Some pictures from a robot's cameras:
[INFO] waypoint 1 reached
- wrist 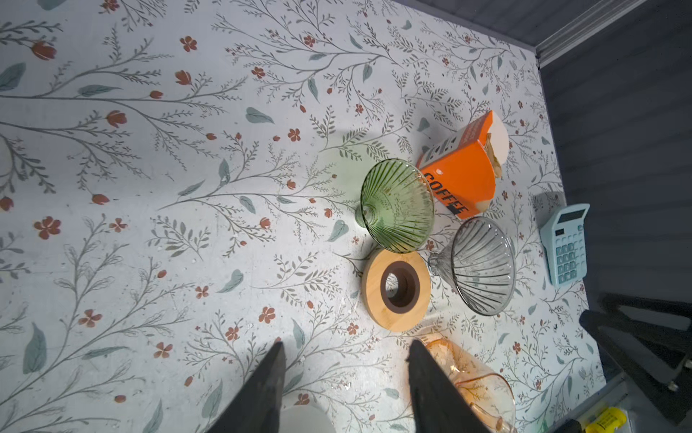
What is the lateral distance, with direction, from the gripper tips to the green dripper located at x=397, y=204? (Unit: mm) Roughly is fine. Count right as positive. 68
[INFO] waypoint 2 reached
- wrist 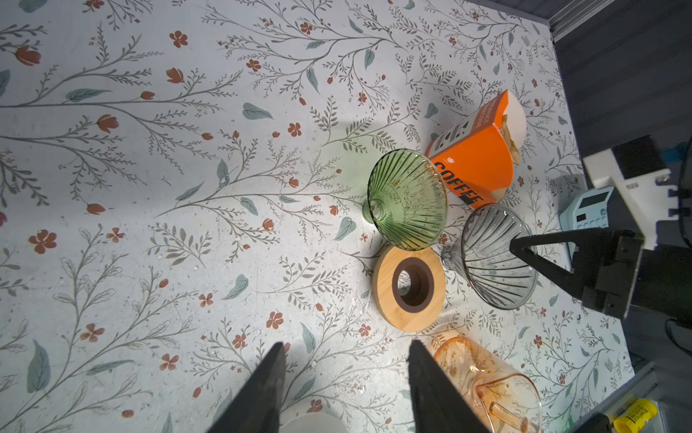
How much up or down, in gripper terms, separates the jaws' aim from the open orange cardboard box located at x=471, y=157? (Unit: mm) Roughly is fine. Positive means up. 16
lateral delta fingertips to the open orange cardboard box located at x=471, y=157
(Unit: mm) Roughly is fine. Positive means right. 155
